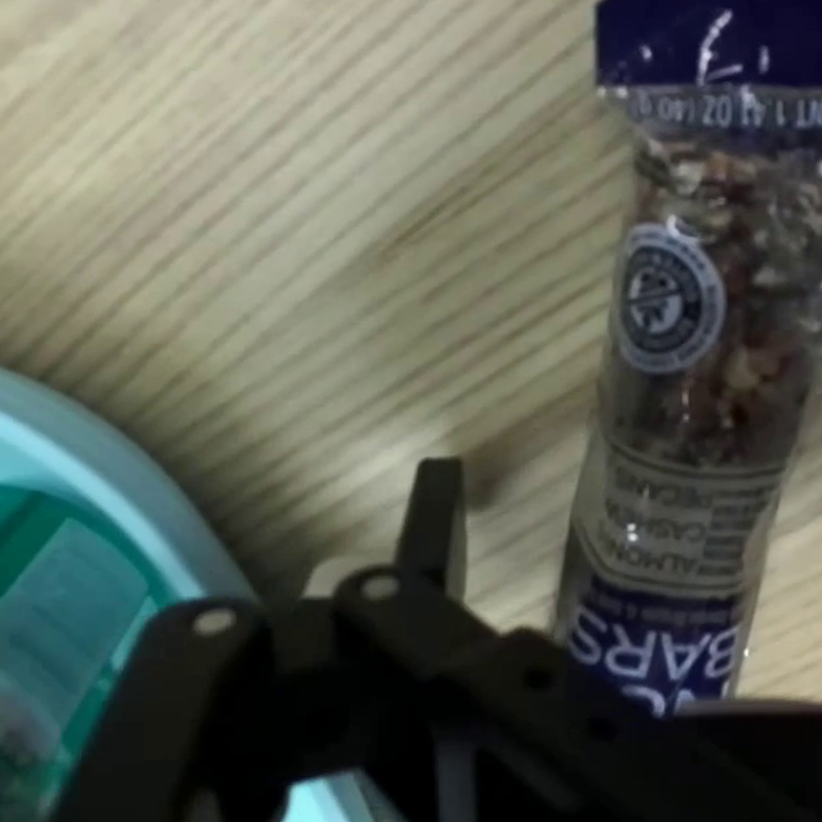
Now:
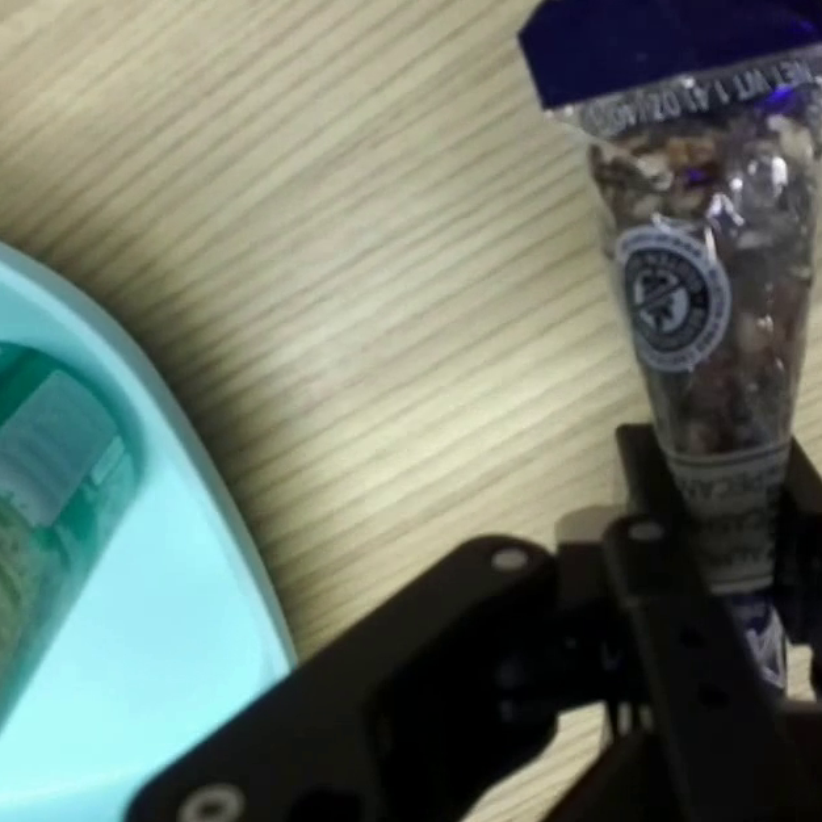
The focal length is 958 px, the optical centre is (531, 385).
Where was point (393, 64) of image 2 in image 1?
[481, 102]
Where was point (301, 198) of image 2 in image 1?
[368, 284]
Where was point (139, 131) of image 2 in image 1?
[159, 211]
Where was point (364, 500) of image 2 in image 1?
hidden
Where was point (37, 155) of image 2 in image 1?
[34, 249]
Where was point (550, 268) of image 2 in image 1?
hidden
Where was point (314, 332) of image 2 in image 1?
[392, 451]
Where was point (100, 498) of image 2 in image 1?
hidden
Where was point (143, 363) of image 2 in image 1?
[174, 510]
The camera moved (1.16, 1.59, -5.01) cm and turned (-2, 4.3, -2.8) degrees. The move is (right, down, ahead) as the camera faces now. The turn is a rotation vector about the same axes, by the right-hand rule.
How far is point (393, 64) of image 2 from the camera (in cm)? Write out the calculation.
Match in image 1: (481, 102)
Lens distortion: small
Without the rotation = (481, 102) rotated by (2, -4.3, 2.8) degrees = (423, 59)
Shift in x = 423 − 393 = 30 px
Pixels from centre = 423 − 531 = -108 px
Depth = (focal length × move right − pixels from centre × move ahead) ÷ shift = (958 × 1.16 − (-108) × (-5.01)) ÷ 30 = (1111.28 − 541.08) ÷ 30 = 570.2 ÷ 30 = 19.0 cm
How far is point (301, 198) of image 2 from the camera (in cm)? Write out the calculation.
Match in image 1: (368, 284)
Lens distortion: small
Without the rotation = (368, 284) rotated by (2, -4.3, 2.8) degrees = (298, 238)
Shift in y = 238 − 198 = 40 px
Pixels from centre = 238 − 385 = -147 px
Depth = (focal length × move down − pixels from centre × move ahead) ÷ shift = (958 × 1.59 − (-147) × (-5.01)) ÷ 40 = (1523.22 − 736.47) ÷ 40 = 786.75 ÷ 40 = 19.7 cm
